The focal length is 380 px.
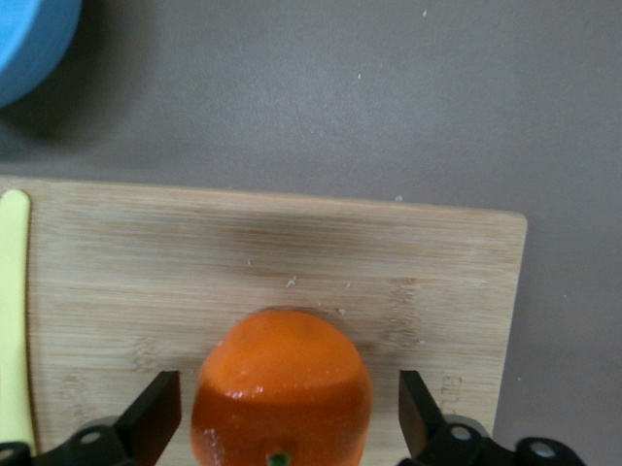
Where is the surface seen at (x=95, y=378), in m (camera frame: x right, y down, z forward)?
(-0.107, 0.069, 0.183)

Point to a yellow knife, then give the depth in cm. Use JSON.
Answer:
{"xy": [15, 321], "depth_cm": 17.4}

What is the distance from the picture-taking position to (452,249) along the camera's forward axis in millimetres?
180

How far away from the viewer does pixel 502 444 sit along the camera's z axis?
0.21 metres

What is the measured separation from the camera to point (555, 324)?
0.20 metres

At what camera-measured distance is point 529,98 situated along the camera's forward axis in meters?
0.18

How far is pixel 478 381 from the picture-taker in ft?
0.63

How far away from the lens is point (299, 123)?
0.18 m

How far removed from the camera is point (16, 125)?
176 millimetres

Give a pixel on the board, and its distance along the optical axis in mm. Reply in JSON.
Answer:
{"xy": [147, 273], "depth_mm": 176}

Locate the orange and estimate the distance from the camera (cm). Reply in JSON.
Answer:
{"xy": [283, 389], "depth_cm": 13.2}

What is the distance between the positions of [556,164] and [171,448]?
0.24 m

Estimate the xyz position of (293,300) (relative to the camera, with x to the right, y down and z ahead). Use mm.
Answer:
(-10, 31, 180)

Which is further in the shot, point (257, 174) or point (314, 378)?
point (257, 174)

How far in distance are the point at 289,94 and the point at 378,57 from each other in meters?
0.05

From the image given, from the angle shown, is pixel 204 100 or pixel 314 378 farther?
pixel 204 100

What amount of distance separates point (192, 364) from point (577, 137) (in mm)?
223

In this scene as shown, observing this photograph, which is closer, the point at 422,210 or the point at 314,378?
the point at 314,378

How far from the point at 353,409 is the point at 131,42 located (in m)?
0.19

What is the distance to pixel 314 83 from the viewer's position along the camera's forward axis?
0.586ft
